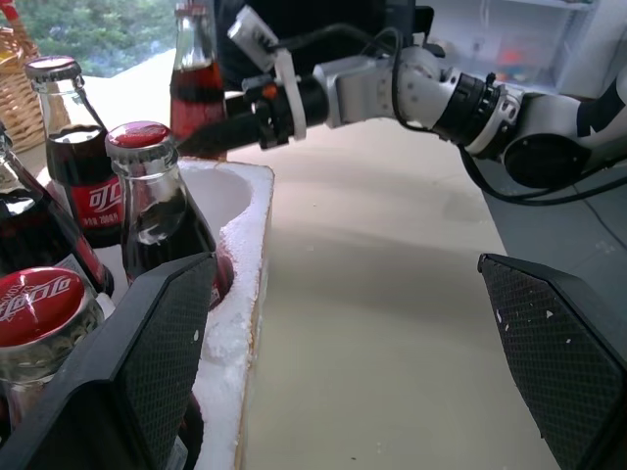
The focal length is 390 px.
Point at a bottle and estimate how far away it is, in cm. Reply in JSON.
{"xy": [85, 183], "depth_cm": 23.9}
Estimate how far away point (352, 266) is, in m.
0.353
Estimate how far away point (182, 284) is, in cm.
8.0
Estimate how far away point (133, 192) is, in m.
0.169
